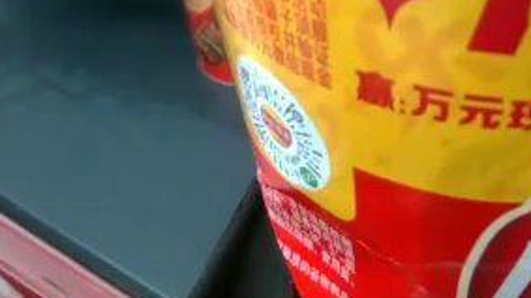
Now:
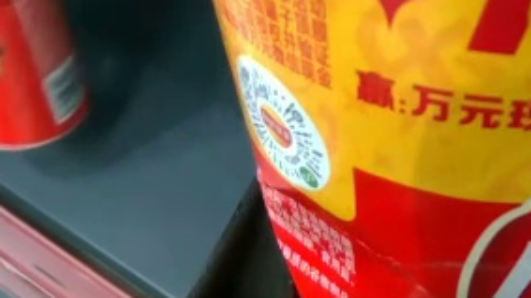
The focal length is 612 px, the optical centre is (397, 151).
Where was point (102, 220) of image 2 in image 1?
[104, 231]
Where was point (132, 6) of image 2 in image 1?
[130, 34]
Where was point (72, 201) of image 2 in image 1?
[76, 214]
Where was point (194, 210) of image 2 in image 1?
[191, 220]
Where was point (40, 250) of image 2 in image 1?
[45, 260]
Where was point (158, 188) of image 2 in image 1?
[157, 200]
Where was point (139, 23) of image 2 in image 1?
[137, 49]
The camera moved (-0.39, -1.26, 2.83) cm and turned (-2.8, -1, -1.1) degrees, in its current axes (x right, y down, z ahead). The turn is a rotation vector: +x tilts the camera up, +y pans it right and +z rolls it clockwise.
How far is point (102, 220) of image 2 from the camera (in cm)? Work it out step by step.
Match in image 1: (104, 231)
Lens distortion: small
With the camera's turn undone = (104, 231) rotated by (2.8, 1, 1.1) degrees = (117, 195)
Disparity in y = 195 - 220 = -25 px
Pixels from centre = 195 - 151 = 44 px
Depth = (focal length * move down - pixels from centre * move ahead) / disparity = (612 * (-1.26) - 44 * 2.83) / (-25) = (-771.12 - 124.52) / (-25) = -895.64 / (-25) = 35.8 cm
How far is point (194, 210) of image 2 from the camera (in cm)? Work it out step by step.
Match in image 1: (191, 220)
Lens distortion: small
With the camera's turn undone = (191, 220) rotated by (2.8, 1, 1.1) degrees = (203, 186)
Disparity in y = 186 - 210 = -24 px
Pixels from centre = 186 - 151 = 35 px
Depth = (focal length * move down - pixels from centre * move ahead) / disparity = (612 * (-1.26) - 35 * 2.83) / (-24) = (-771.12 - 99.05) / (-24) = -870.17 / (-24) = 36.3 cm
